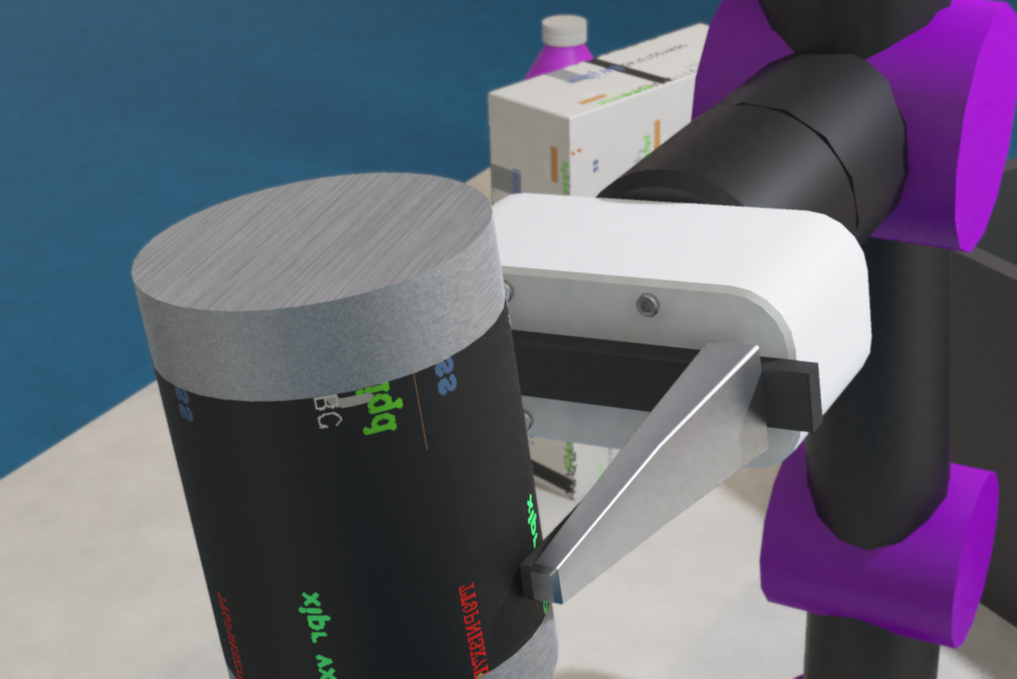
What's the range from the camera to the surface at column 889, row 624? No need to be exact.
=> About 67 cm.
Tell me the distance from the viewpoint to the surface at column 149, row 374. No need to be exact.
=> Estimated at 264 cm.
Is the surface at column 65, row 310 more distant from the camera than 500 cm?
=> no
